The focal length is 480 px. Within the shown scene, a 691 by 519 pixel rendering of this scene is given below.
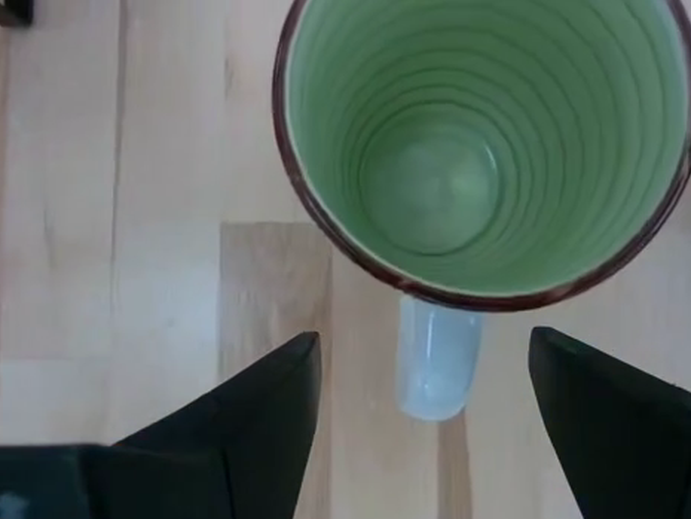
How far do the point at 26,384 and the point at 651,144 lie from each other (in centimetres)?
22.9

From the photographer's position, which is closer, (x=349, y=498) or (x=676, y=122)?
(x=676, y=122)

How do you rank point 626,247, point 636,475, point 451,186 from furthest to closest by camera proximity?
point 451,186
point 626,247
point 636,475

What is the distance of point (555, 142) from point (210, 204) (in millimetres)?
133

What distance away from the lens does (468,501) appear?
0.627 ft

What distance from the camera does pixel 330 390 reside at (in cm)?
19.5

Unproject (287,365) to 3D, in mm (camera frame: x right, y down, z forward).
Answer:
(-10, 19, 87)

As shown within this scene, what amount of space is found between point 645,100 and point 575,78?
0.023m

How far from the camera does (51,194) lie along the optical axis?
202 mm

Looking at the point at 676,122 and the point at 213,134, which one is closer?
the point at 676,122

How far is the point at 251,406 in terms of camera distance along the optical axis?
71 millimetres

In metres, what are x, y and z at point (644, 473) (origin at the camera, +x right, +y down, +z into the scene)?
(0.042, 0.030, 0.064)

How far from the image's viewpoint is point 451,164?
0.612ft

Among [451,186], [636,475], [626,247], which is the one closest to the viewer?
[636,475]

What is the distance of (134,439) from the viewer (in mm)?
64

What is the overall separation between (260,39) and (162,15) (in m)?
0.042

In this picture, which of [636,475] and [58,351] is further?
[58,351]

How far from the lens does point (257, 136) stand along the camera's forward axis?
20.2 centimetres

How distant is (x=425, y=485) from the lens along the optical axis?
7.55 inches

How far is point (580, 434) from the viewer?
3.19 inches

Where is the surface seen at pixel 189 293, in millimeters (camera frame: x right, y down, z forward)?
(-63, 14, 199)

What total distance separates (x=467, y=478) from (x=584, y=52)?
160 millimetres

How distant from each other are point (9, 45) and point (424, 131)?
17.3cm
